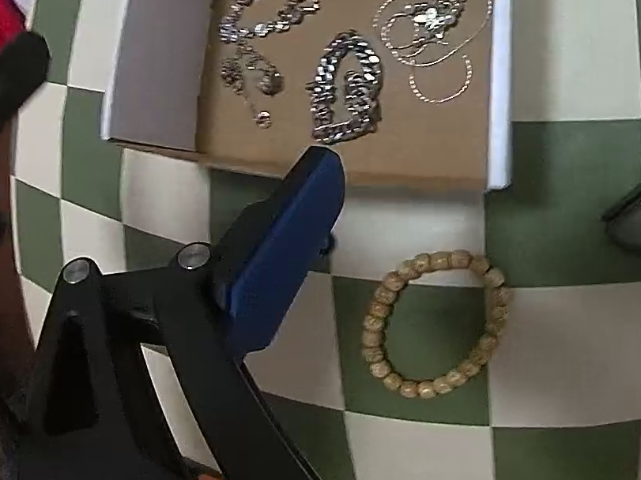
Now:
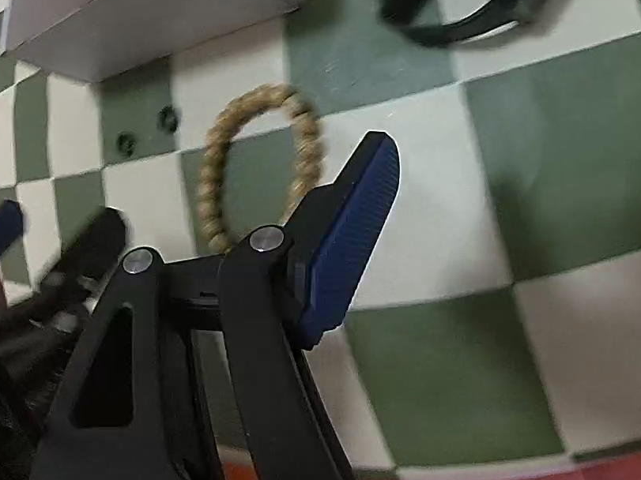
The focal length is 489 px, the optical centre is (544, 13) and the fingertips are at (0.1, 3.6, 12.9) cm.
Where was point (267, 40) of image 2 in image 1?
[463, 204]
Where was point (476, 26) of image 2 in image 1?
out of view
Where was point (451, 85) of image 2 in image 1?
[640, 282]
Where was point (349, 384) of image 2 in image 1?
out of view
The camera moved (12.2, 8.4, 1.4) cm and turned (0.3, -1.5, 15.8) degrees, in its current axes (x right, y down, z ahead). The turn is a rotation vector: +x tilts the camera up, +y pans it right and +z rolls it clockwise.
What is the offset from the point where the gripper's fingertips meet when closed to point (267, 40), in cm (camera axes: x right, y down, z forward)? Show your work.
Match in image 1: (463, 204)
Lens distortion: too large to triangulate
Estimated depth: about 20.1 cm
Right of the camera: about -12.9 cm
Down from the camera: about 1.3 cm
Offset = (right, down, depth) - fingertips = (-12.9, 1.3, 20.1) - (0.1, 3.6, 12.9) = (-13.0, -2.3, 7.2) cm
Between the fingers? no
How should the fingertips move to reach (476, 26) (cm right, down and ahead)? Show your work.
Match in image 1: out of view, so can't triangulate
Estimated depth: about 18.1 cm
Right of the camera = (x - centre x) * depth / focal length = (476 - 544) * 18.1 / 489 = -2.5 cm
Down from the camera = (y - centre y) * depth / focal length = (26 - 13) * 18.1 / 489 = 0.5 cm
Offset = (right, down, depth) - fingertips = (-2.5, 0.5, 18.1) - (0.1, 3.6, 12.9) = (-2.6, -3.1, 5.2) cm
Between the fingers? no
